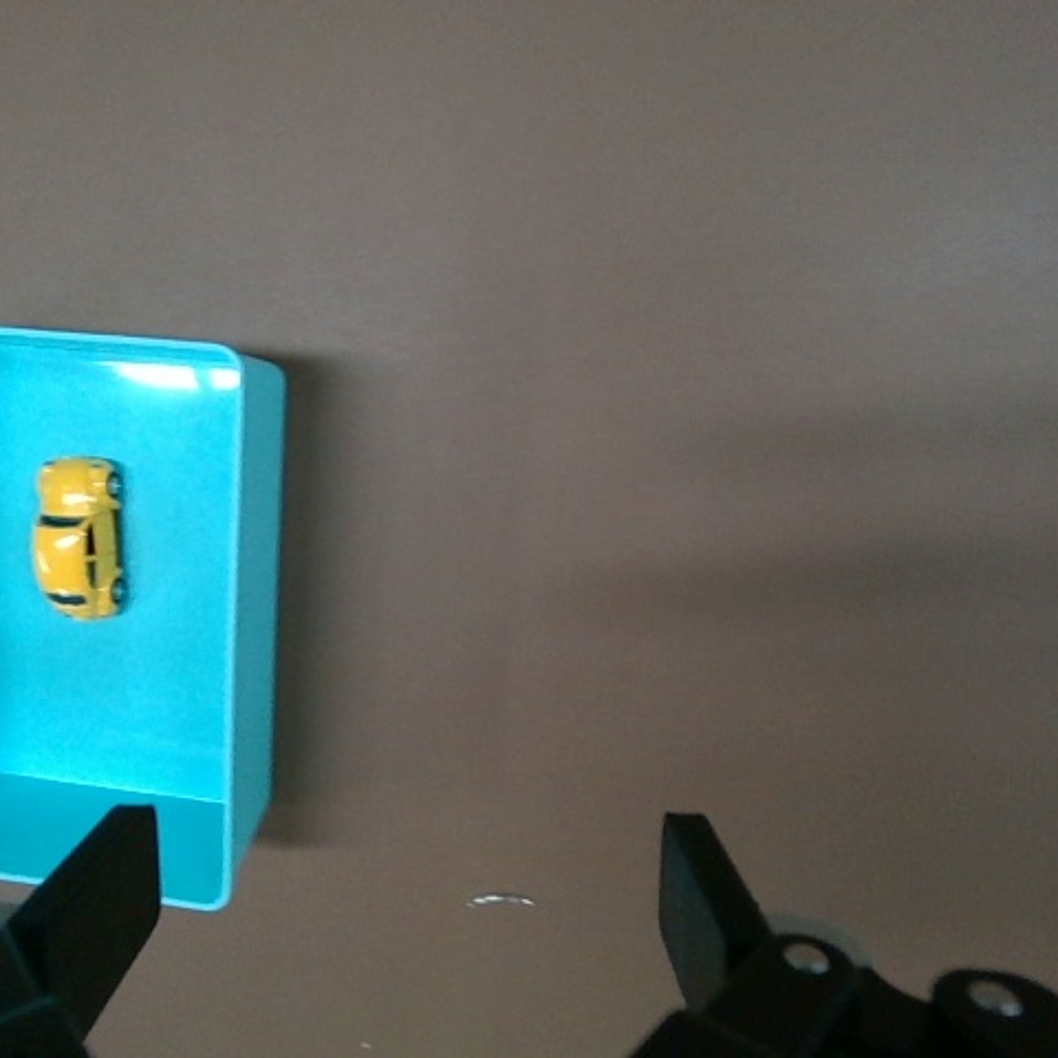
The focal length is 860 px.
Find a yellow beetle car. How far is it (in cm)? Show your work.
Location: (78, 571)
Edge pixels: (73, 457), (80, 617)
Size in pixels = √((80 - 73)² + (617 - 457)²) = 160 px
True size ≈ 10.2 cm
Depth = focal length × true size / size in pixels = 860 × 10.2 / 160 = 54.8 cm
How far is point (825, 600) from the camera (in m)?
0.521
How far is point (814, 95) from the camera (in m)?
0.464
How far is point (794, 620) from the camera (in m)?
0.525
